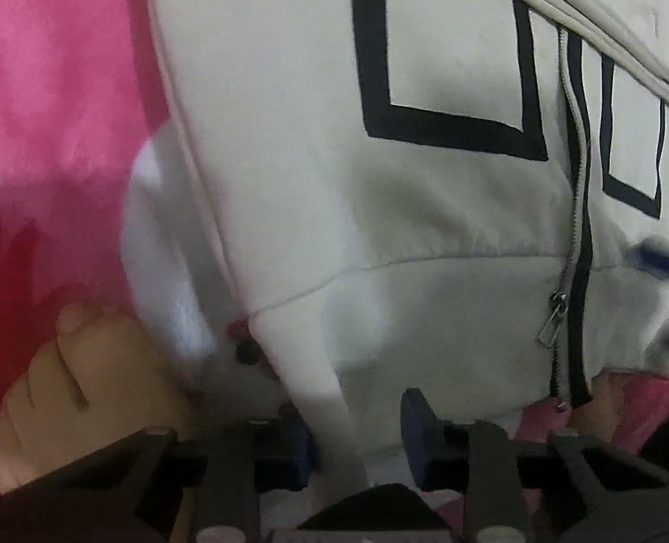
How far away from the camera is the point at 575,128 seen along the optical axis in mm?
252

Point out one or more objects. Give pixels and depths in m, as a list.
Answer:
- cream fleece hoodie (421, 211): 0.196 m

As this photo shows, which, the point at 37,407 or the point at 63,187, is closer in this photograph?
the point at 37,407

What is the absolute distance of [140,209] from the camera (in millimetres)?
147

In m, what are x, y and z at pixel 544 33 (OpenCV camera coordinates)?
(0.122, -0.143, 0.238)

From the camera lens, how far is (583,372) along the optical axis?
27.0 cm

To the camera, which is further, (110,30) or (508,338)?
(508,338)

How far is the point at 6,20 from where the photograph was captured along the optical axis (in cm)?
11.0

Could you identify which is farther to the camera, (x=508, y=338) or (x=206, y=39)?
(x=508, y=338)

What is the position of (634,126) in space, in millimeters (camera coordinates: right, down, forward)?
(235, -118, 309)

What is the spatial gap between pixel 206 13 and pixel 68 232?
82mm

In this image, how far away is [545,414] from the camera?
0.926 feet

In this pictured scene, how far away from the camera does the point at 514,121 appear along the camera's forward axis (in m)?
0.22

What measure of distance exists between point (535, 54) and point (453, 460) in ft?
0.77

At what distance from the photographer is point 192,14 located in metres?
0.13

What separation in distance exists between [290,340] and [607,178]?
0.28m

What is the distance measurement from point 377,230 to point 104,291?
0.10 meters

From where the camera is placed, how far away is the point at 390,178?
187mm
